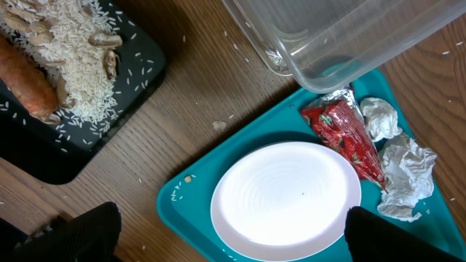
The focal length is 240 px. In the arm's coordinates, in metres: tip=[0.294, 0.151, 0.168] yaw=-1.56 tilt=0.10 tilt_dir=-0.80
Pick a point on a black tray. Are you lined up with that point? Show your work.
Black tray: pixel (30, 148)
Where the gripper would land: (222, 100)
Offset right in the image ≈ -0.205 m
Offset up in the image ≈ -0.046 m
Image right, in the arm's axes = (cos(yaw), sin(yaw)) = (cos(-1.56), sin(-1.56)) = (0.011, -1.000)
Image up, in the arm's axes = (-sin(yaw), cos(yaw)) = (1.000, 0.011)
Move = offset right * image right + offset up * image up = -0.205 * (0.011, -1.000) + (-0.046) * (1.000, 0.011) = (-0.048, 0.204) m
Goal = tip + move = (0.294, 0.151) + (-0.048, 0.204) = (0.246, 0.355) m
Length of the move = sqrt((-0.048)^2 + 0.204^2) = 0.210 m
Lined up (within 0.02 m)? 0.210 >= 0.02, so no
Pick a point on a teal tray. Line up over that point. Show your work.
Teal tray: pixel (280, 126)
Where the gripper would land: (222, 100)
Offset right in the image ≈ 0.067 m
Offset up in the image ≈ -0.029 m
Image right, in the arm's axes = (cos(yaw), sin(yaw)) = (cos(-1.56), sin(-1.56)) = (0.011, -1.000)
Image up, in the arm's axes = (-sin(yaw), cos(yaw)) = (1.000, 0.011)
Move = offset right * image right + offset up * image up = 0.067 * (0.011, -1.000) + (-0.029) * (1.000, 0.011) = (-0.028, -0.067) m
Goal = tip + move = (0.294, 0.151) + (-0.028, -0.067) = (0.266, 0.084) m
Length of the move = sqrt((-0.028)^2 + (-0.067)^2) = 0.073 m
Lined up before moving (within 0.02 m)? 0.073 >= 0.02, so no
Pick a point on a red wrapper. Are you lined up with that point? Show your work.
Red wrapper: pixel (329, 116)
Where the gripper would land: (222, 100)
Offset right in the image ≈ 0.109 m
Offset up in the image ≈ -0.008 m
Image right, in the arm's axes = (cos(yaw), sin(yaw)) = (cos(-1.56), sin(-1.56)) = (0.011, -1.000)
Image up, in the arm's axes = (-sin(yaw), cos(yaw)) = (1.000, 0.011)
Move = offset right * image right + offset up * image up = 0.109 * (0.011, -1.000) + (-0.008) * (1.000, 0.011) = (-0.007, -0.109) m
Goal = tip + move = (0.294, 0.151) + (-0.007, -0.109) = (0.287, 0.042) m
Length of the move = sqrt((-0.007)^2 + (-0.109)^2) = 0.109 m
Lined up (within 0.02 m)? 0.109 >= 0.02, so no
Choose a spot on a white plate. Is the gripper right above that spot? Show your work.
White plate: pixel (287, 193)
Where the gripper would land: (222, 100)
Offset right in the image ≈ 0.082 m
Offset up in the image ≈ -0.119 m
Image right, in the arm's axes = (cos(yaw), sin(yaw)) = (cos(-1.56), sin(-1.56)) = (0.011, -1.000)
Image up, in the arm's axes = (-sin(yaw), cos(yaw)) = (1.000, 0.011)
Move = offset right * image right + offset up * image up = 0.082 * (0.011, -1.000) + (-0.119) * (1.000, 0.011) = (-0.118, -0.083) m
Goal = tip + move = (0.294, 0.151) + (-0.118, -0.083) = (0.176, 0.068) m
Length of the move = sqrt((-0.118)^2 + (-0.083)^2) = 0.144 m
Lined up (within 0.02 m)? 0.144 >= 0.02, so no
